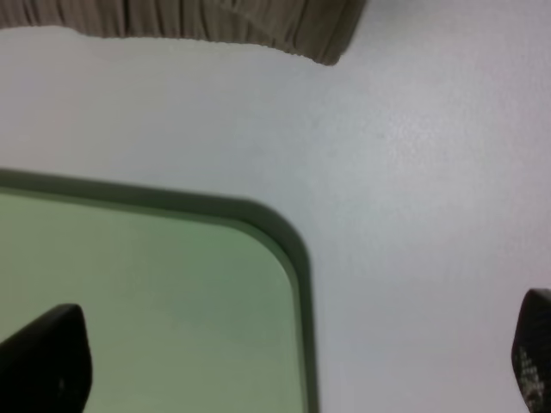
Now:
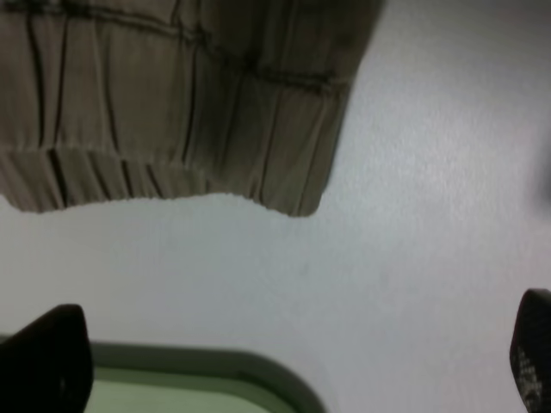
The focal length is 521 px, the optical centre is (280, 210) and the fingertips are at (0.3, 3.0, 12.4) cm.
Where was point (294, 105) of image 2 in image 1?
out of view
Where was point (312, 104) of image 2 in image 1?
out of view
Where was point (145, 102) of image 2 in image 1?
out of view
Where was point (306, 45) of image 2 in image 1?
out of view
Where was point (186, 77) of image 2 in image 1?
out of view
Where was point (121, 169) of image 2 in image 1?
[178, 5]
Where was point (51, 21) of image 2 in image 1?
out of view
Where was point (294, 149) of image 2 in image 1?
out of view
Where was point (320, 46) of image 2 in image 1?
out of view
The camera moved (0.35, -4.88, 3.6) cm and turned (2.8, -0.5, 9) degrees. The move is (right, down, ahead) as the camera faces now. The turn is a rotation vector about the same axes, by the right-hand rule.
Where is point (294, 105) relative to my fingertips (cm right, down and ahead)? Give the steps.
Match in image 1: out of view, so can't triangulate
Depth ≈ 13.8 cm
Right of the camera = (x - centre x) · depth / focal length = (294 - 280) · 13.8 / 521 = 0.4 cm
Down from the camera = (y - centre y) · depth / focal length = (105 - 210) · 13.8 / 521 = -2.8 cm
Offset = (right, down, depth) - fingertips = (0.4, -2.8, 13.8) - (0.3, 3.0, 12.4) = (0.1, -5.8, 1.4) cm
Would the fingertips close on that exact spot? no
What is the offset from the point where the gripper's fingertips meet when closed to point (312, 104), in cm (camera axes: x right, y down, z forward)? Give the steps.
Match in image 1: out of view, so can't triangulate
Depth ≈ 13.8 cm
Right of the camera = (x - centre x) · depth / focal length = (312 - 280) · 13.8 / 521 = 0.8 cm
Down from the camera = (y - centre y) · depth / focal length = (104 - 210) · 13.8 / 521 = -2.8 cm
Offset = (right, down, depth) - fingertips = (0.8, -2.8, 13.8) - (0.3, 3.0, 12.4) = (0.5, -5.8, 1.4) cm
Would the fingertips close on that exact spot? no
